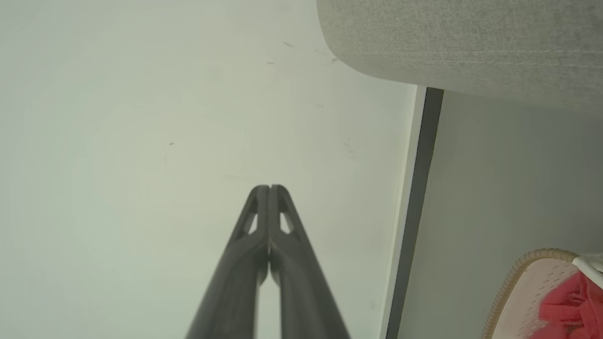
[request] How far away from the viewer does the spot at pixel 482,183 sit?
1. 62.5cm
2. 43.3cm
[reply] 1. 62.5cm
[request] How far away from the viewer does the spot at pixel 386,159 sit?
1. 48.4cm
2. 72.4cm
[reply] 2. 72.4cm
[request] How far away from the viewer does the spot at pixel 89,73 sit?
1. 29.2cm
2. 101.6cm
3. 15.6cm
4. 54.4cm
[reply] 4. 54.4cm
